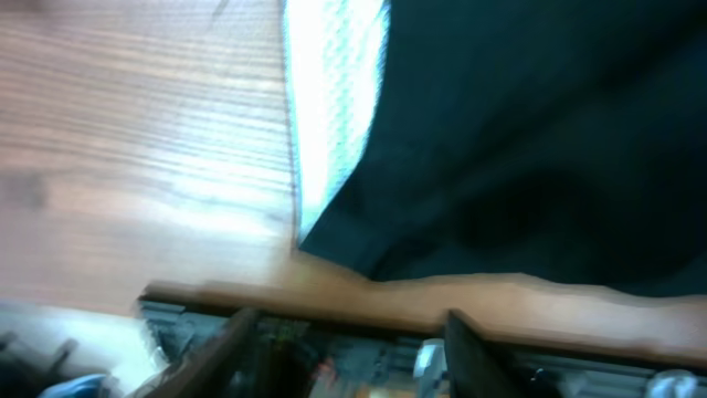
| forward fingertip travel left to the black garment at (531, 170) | 15cm |
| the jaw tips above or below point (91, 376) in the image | above |
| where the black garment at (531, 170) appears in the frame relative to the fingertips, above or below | above |
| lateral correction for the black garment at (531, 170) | right 12cm |
